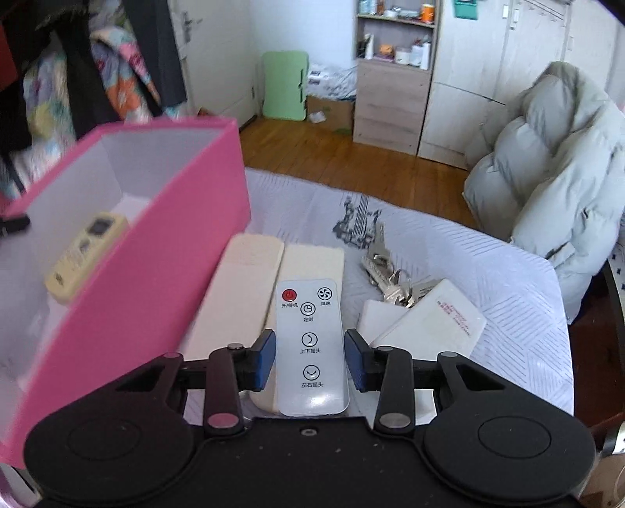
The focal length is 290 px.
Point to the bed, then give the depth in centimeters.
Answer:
(508, 281), 24.7 centimeters

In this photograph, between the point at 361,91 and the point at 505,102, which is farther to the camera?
the point at 361,91

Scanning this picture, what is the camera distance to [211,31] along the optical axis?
1257 mm

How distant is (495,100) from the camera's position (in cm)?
121.7

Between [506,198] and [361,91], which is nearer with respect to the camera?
[506,198]

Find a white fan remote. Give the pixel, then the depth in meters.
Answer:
(310, 344), 0.128 meters

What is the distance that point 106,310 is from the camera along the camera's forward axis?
124 mm

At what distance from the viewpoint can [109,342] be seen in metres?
0.129

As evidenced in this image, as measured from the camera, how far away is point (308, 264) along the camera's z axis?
0.239 metres

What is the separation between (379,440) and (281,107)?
8.029ft

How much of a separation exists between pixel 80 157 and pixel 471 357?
43.9 centimetres

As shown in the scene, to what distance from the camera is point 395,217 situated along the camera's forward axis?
11.74 inches

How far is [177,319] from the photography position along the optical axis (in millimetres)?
194

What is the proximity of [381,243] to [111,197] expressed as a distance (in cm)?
33.3

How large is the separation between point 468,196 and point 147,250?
3.043 ft

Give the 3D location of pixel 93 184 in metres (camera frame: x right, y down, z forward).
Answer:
(-0.258, -0.107, 0.270)

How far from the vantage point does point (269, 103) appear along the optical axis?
2.082 meters

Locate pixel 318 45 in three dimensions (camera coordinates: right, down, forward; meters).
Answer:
(0.076, -1.617, 1.620)

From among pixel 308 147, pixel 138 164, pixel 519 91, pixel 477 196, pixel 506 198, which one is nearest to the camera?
pixel 138 164
